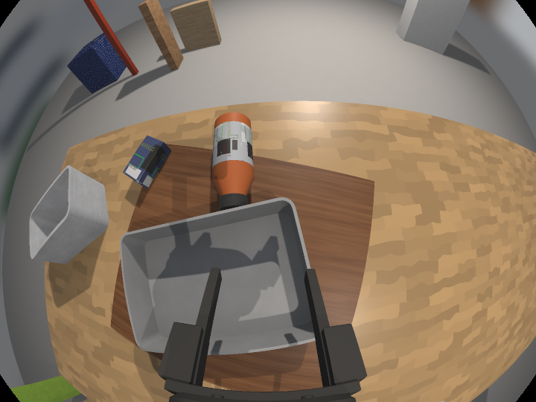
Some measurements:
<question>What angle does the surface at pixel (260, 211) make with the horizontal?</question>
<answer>around 90 deg</answer>
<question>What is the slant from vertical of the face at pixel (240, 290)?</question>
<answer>around 90 deg</answer>
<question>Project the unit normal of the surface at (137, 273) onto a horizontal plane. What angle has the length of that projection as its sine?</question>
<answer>around 90 deg</answer>
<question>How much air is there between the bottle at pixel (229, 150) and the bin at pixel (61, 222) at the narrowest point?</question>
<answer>around 20.0 centimeters</answer>
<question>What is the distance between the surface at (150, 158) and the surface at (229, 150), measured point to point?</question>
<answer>around 12.7 centimeters</answer>
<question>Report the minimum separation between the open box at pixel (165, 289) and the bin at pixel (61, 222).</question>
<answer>around 9.3 centimeters</answer>
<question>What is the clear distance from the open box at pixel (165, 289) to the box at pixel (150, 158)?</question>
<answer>around 7.4 centimeters</answer>
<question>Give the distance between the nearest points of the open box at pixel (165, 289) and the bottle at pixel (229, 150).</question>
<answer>around 0.4 centimeters</answer>
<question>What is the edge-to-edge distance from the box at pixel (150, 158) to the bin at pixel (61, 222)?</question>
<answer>around 6.9 centimeters</answer>
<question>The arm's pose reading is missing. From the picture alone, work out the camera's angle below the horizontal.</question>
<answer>around 72 deg</answer>
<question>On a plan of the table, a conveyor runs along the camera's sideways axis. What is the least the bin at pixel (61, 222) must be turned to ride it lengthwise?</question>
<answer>around 29 deg</answer>
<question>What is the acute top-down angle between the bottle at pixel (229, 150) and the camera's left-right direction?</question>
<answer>around 85 deg</answer>
